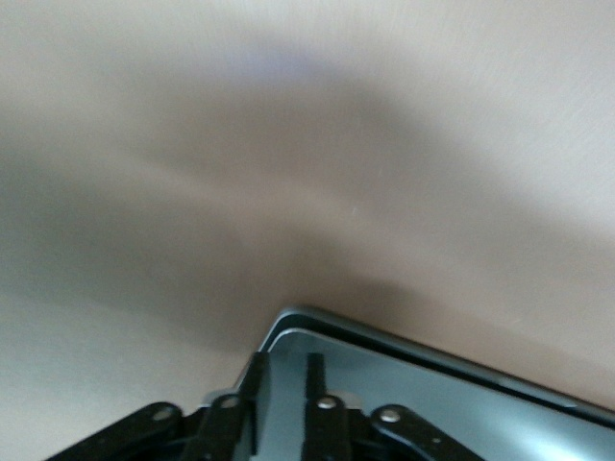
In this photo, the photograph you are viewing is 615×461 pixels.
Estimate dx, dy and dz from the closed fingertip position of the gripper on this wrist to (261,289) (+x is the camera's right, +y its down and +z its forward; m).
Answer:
(-0.012, -0.037, 0.007)

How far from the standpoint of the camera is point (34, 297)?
0.545ft

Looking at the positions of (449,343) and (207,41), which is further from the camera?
(449,343)

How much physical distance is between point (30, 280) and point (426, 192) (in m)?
0.174

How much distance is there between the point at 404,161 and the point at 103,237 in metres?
0.126

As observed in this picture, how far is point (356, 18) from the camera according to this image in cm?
11.9

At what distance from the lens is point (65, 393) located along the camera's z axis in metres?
0.198

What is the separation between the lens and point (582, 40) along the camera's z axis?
0.127 metres

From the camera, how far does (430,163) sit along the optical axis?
14.6cm

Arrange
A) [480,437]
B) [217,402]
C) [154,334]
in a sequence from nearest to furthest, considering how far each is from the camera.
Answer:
[217,402], [154,334], [480,437]

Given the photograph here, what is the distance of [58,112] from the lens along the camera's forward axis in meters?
0.128

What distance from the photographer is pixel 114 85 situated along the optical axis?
0.125m

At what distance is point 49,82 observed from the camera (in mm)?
124

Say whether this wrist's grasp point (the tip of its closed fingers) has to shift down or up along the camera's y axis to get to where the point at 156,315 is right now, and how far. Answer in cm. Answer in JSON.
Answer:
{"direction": "up", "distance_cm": 2.4}

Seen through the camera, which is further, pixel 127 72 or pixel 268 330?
pixel 268 330

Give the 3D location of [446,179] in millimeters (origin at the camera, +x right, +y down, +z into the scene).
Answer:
(55, -22, 149)

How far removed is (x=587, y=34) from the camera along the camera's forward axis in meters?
0.126

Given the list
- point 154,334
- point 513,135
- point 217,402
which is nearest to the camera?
point 217,402

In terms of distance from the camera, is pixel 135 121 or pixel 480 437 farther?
pixel 480 437

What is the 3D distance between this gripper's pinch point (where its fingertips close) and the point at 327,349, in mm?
27

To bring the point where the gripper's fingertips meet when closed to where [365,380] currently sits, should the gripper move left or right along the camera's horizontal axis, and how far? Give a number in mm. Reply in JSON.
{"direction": "right", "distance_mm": 39}

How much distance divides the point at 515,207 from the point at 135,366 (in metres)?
0.198

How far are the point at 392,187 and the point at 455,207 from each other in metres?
0.030

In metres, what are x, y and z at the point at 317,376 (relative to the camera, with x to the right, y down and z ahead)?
(0.003, 0.053, 0.139)

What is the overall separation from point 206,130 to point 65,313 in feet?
0.371

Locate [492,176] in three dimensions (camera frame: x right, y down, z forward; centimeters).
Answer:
(7.4, -2.4, 15.0)

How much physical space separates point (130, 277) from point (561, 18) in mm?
191
